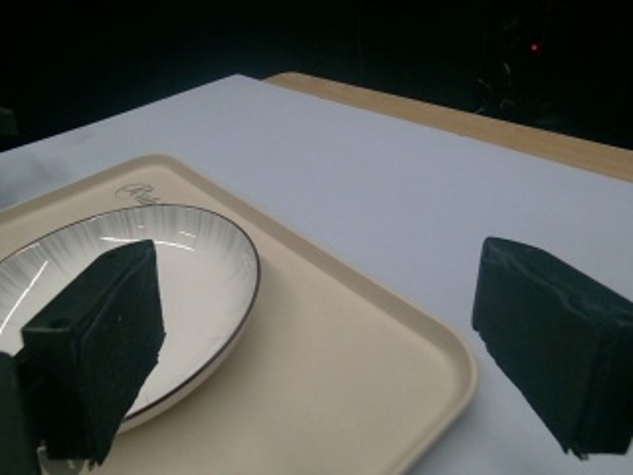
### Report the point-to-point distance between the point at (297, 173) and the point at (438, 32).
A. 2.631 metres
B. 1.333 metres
B

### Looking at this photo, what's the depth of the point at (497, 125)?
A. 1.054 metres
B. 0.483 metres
B

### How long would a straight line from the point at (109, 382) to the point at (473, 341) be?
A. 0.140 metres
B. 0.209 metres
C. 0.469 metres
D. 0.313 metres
B

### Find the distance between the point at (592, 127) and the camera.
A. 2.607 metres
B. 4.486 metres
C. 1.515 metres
C

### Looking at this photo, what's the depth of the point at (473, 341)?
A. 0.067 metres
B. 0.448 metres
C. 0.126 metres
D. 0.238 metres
D

